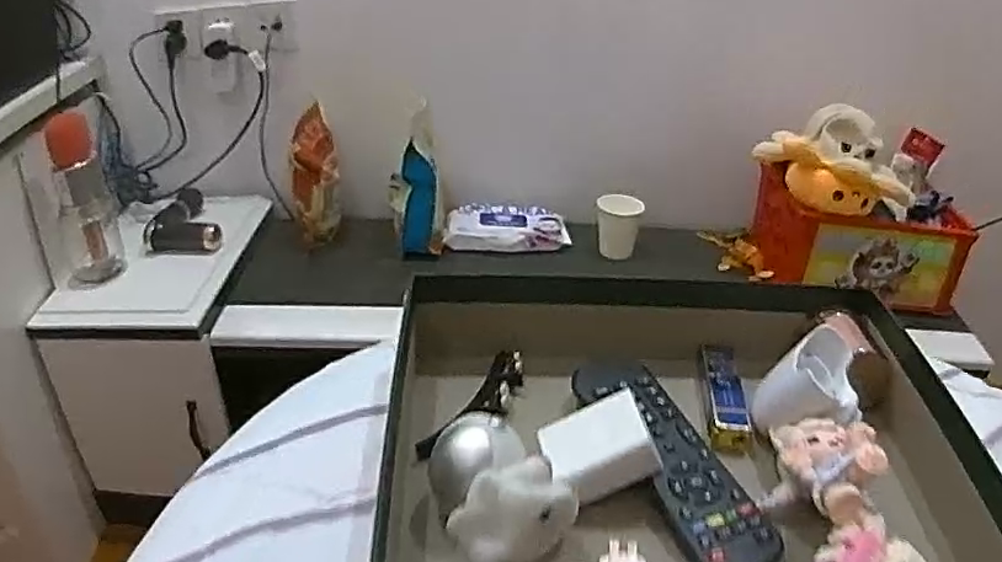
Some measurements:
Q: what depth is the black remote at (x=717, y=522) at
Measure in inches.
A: Depth: 12.9 in.
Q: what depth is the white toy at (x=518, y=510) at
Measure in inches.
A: Depth: 11.7 in.
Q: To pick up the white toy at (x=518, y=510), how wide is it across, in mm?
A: 49 mm wide.
